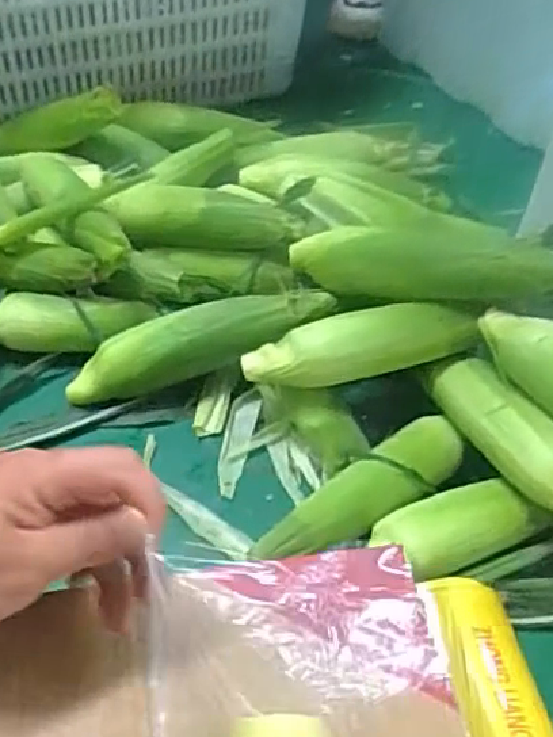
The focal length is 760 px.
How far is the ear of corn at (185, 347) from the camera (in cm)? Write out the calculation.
Opposite edges: (66, 386), (333, 296)
Actual size ≈ 26.0 cm
Apparent size = sqrt((333 - 66)^2 + (386 - 296)^2) = 282 px
Distance from the camera = focal length * actual size / apparent size = 760 * 26.0 / 282 = 70.1 cm
